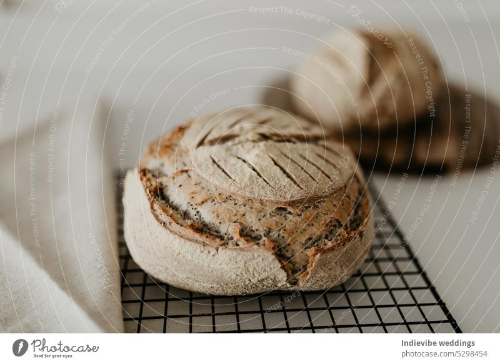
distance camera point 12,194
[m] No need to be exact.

About 0.65 m.

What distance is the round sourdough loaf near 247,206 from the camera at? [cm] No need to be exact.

54 cm or so.

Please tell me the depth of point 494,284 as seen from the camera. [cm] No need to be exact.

About 61 cm.

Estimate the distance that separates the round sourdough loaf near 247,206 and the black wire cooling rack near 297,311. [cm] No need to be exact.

I'd say 9 cm.

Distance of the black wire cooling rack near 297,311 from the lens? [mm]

About 555 mm from the camera.

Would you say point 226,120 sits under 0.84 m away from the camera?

yes

